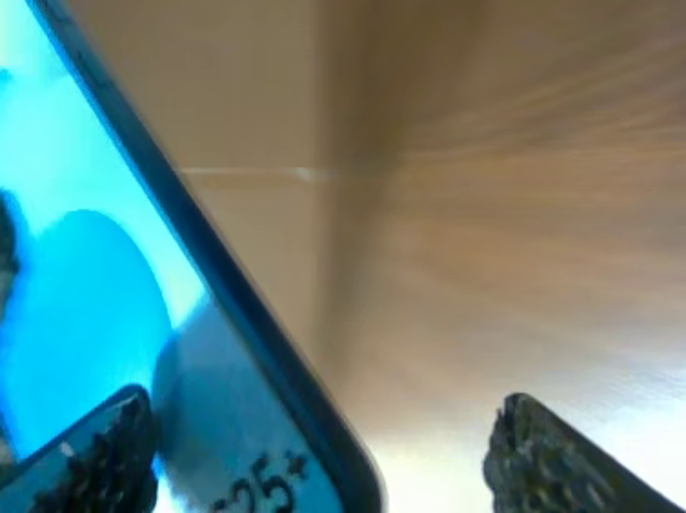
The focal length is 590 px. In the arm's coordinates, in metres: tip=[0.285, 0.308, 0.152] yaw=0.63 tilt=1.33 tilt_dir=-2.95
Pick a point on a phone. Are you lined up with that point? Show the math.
Phone: at (139, 311)
Going straight down, the gripper lands at: (332, 418)
Offset right in the picture ~ -0.017 m
Offset up in the picture ~ 0.015 m
Picture right, in the arm's axes = (cos(yaw), sin(yaw)) = (cos(0.63), sin(0.63)) = (0.808, 0.589)
Picture up, in the arm's axes = (-sin(yaw), cos(yaw)) = (-0.589, 0.808)
Move = offset right * picture right + offset up * picture up = -0.017 * (0.808, 0.589) + 0.015 * (-0.589, 0.808) = (-0.023, 0.002) m
Goal = tip + move = (0.285, 0.308) + (-0.023, 0.002) = (0.262, 0.310) m
Length of the move = sqrt((-0.023)**2 + 0.002**2) = 0.023 m
Lined up (within 0.02 m)? 0.023 >= 0.02, so no
